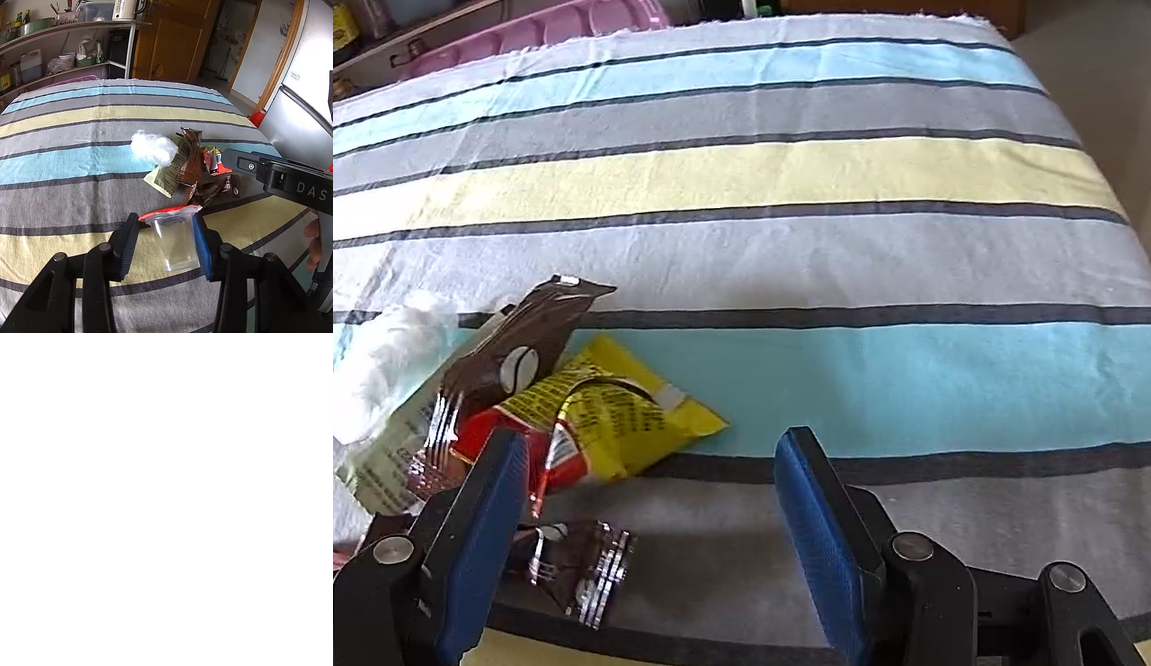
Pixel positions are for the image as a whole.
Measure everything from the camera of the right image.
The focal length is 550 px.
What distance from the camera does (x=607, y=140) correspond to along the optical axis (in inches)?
10.06

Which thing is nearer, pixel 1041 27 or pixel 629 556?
pixel 629 556

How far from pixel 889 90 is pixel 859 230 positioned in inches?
4.23

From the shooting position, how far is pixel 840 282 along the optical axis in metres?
0.184

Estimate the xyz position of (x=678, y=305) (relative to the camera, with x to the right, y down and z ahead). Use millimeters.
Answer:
(-22, -9, 186)

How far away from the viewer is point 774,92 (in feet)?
0.873

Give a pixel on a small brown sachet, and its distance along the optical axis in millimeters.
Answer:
[584,566], 122 millimeters

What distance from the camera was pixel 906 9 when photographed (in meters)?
1.134

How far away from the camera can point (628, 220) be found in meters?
0.216

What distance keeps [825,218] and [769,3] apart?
107.8cm

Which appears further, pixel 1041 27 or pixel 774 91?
pixel 1041 27

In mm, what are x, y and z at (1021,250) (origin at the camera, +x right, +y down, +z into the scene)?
(105, -28, 185)

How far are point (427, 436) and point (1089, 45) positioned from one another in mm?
1915

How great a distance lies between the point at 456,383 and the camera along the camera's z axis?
132mm

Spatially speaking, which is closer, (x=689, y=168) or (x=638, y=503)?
(x=638, y=503)

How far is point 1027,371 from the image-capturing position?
156 millimetres

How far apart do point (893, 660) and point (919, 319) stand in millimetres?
123

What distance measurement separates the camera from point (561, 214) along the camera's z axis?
0.734ft
